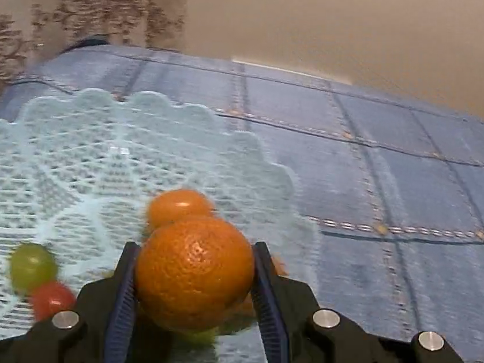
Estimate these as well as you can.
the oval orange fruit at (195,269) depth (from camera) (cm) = 9.5
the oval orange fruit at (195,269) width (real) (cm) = 3.5
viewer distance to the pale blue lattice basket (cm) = 24.2
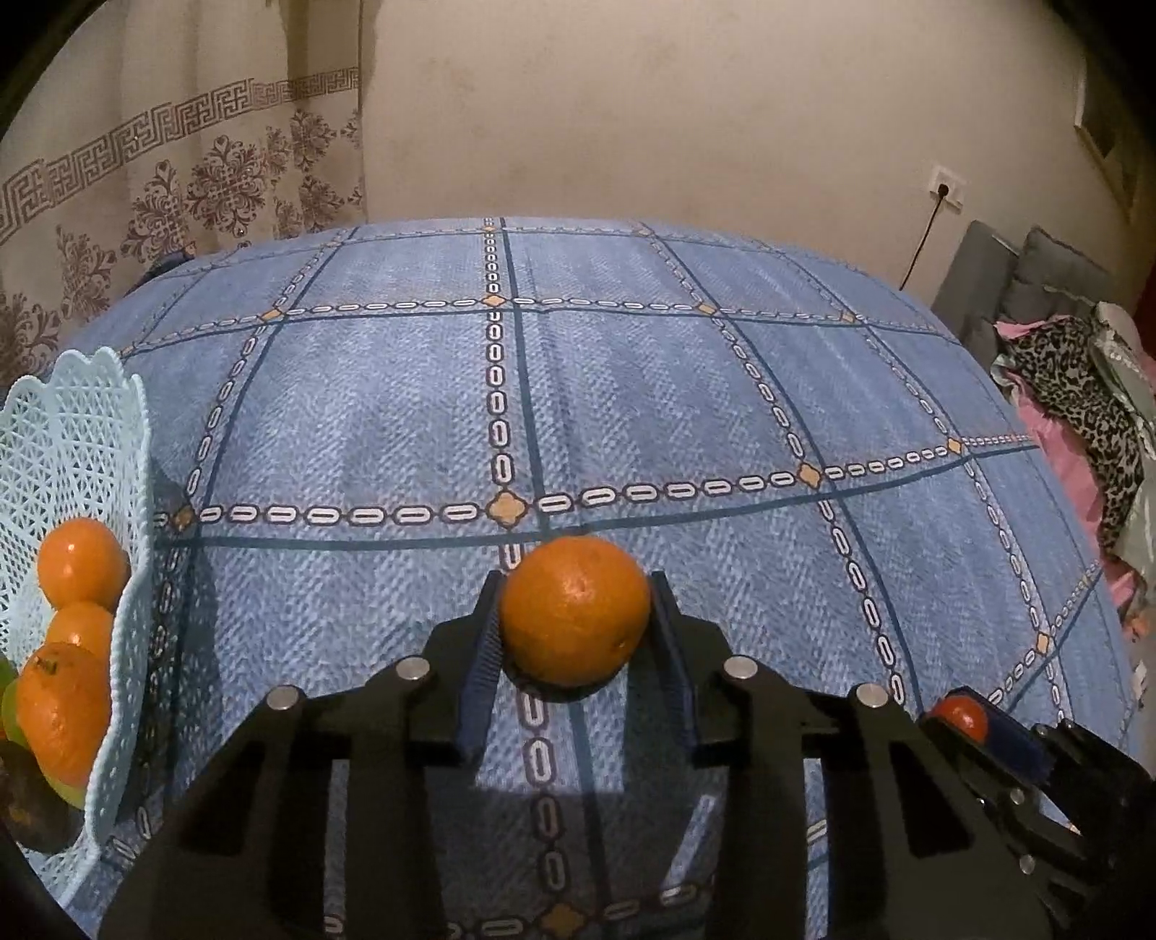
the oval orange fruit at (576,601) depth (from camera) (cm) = 9.5
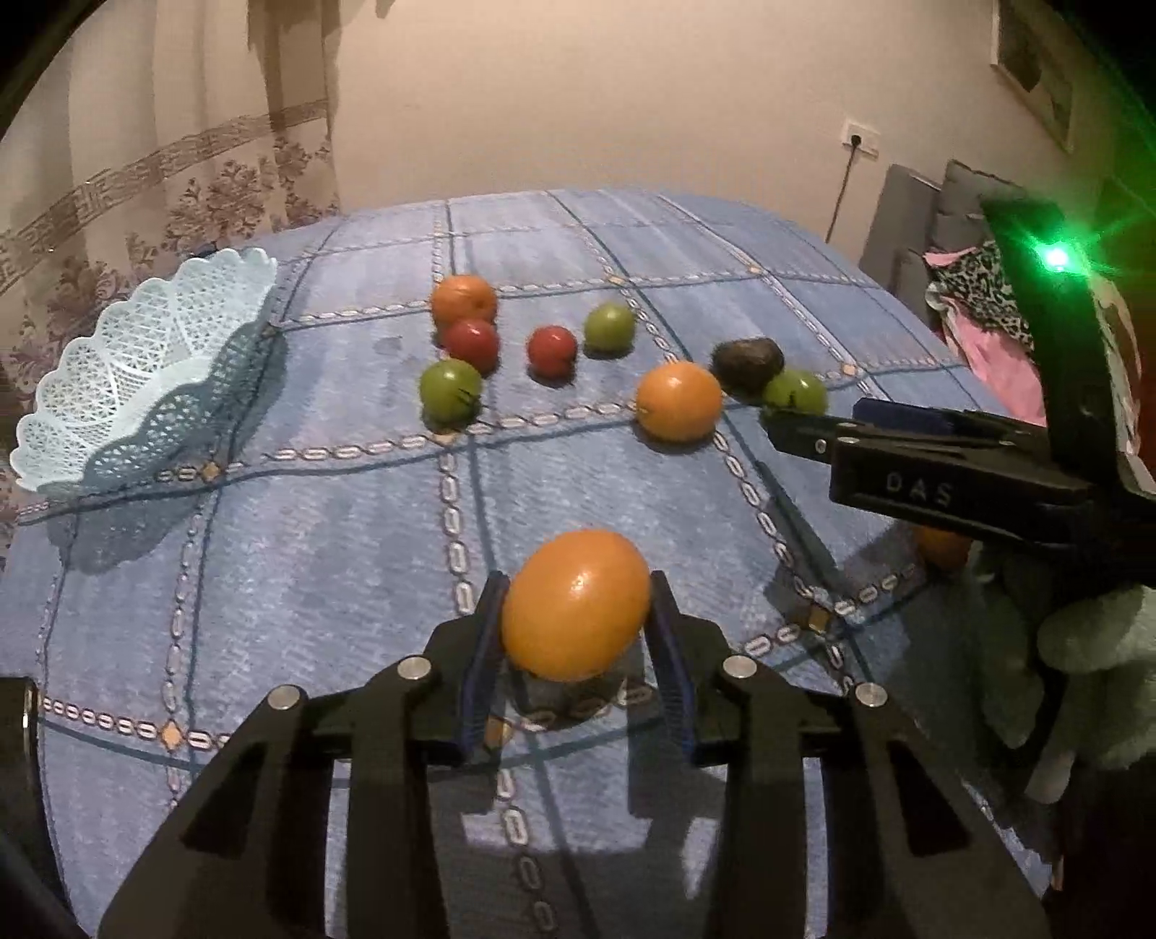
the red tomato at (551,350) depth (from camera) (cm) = 21.4
